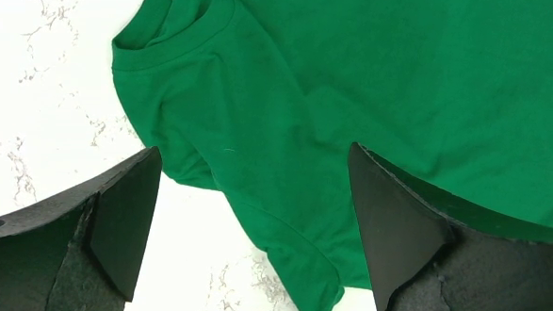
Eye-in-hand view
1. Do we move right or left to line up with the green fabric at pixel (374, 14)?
Pretty sure it's right.
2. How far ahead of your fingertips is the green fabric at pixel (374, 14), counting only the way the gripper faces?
Approx. 16.4 cm.
